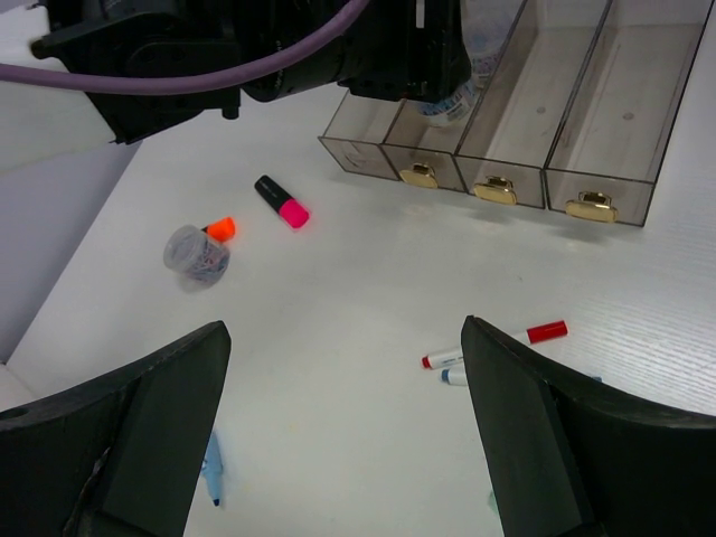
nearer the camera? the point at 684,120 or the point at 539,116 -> The point at 684,120
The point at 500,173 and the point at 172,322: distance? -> ~0.418 m
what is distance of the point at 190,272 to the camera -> ~0.525 m
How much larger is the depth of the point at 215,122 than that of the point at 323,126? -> ~0.106 m
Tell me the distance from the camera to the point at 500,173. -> ~0.381 m
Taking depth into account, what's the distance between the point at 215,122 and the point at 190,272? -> ~0.279 m
